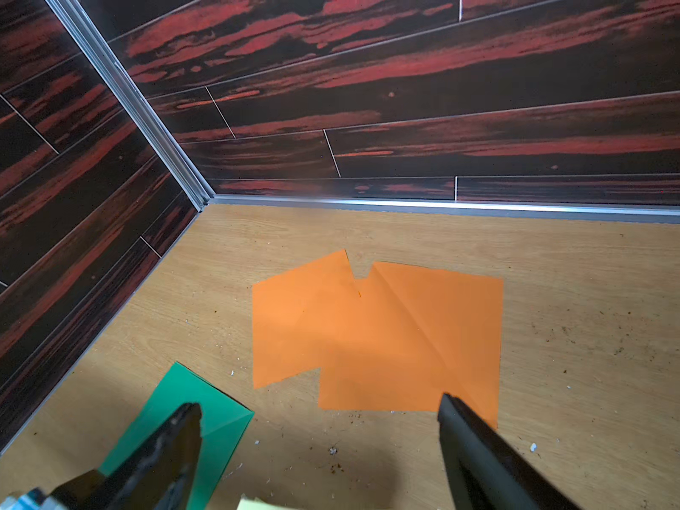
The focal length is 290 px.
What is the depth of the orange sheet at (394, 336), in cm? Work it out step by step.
True size ≈ 36.1 cm
Edges: (253, 321), (499, 348)
Size in the image = √((499 - 253)² + (348 - 321)²) = 247 px
Distance from the camera = focal length × true size / size in the image = 290 × 36.1 / 247 = 42.4 cm
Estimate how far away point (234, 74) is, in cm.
52.4
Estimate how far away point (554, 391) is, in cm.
30.7
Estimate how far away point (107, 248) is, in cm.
68.2
